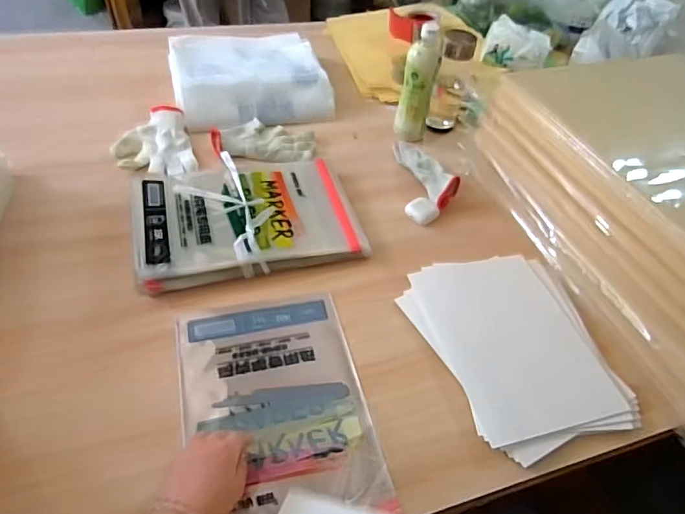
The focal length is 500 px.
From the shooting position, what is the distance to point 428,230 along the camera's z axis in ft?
2.686

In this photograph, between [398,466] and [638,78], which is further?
[638,78]

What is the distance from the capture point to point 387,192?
872 millimetres

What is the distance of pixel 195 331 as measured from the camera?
0.657 metres

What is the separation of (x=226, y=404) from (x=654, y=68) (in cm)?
101.0

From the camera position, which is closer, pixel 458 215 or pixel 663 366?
pixel 663 366

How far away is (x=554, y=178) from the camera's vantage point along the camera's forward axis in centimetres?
72.3

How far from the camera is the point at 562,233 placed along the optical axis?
71.6 centimetres

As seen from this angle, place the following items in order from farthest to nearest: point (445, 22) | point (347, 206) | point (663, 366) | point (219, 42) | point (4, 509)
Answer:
1. point (445, 22)
2. point (219, 42)
3. point (347, 206)
4. point (663, 366)
5. point (4, 509)

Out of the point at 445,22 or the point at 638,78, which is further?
the point at 445,22

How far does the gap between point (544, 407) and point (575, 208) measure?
0.278 m

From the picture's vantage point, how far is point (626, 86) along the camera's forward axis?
1.035 metres

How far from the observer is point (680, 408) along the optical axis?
0.620 m

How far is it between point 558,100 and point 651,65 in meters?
0.193

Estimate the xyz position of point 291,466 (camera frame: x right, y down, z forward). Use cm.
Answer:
(-5.5, 22.8, 54.5)

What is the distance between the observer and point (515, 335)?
2.135 feet

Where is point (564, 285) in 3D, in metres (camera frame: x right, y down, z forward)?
(0.328, 0.043, 0.742)

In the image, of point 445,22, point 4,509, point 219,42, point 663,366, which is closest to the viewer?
point 4,509

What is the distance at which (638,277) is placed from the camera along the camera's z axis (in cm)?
62.7

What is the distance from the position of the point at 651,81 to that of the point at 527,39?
28.8 centimetres

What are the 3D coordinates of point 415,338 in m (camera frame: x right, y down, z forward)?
(0.100, 0.111, 0.685)

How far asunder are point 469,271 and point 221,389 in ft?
1.251

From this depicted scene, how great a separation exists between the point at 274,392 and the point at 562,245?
1.459 ft
